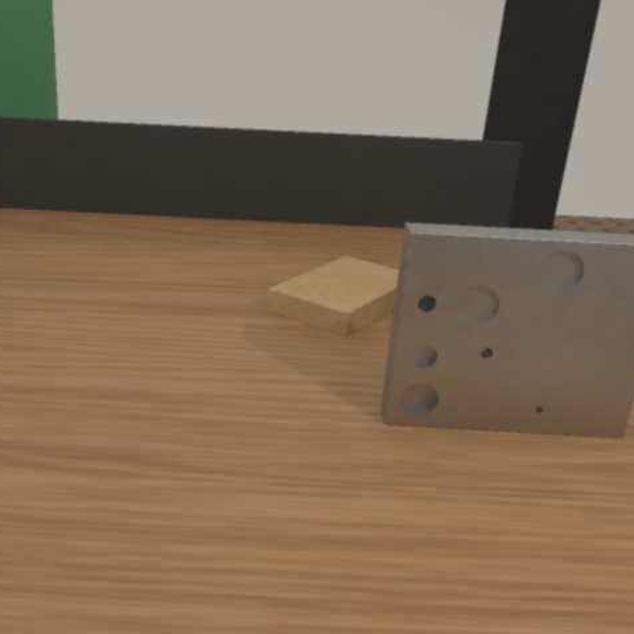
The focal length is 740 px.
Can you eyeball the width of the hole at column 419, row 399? 29 millimetres
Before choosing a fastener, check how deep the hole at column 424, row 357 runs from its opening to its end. 8 millimetres
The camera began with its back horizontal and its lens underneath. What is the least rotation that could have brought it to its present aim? 68 degrees
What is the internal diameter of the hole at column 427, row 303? 13 millimetres
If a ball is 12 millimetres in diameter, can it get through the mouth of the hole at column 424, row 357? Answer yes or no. yes
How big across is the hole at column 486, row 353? 9 millimetres
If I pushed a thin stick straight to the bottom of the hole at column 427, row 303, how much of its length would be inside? 16 millimetres
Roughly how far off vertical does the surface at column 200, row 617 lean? 90 degrees
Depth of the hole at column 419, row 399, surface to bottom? 10 millimetres
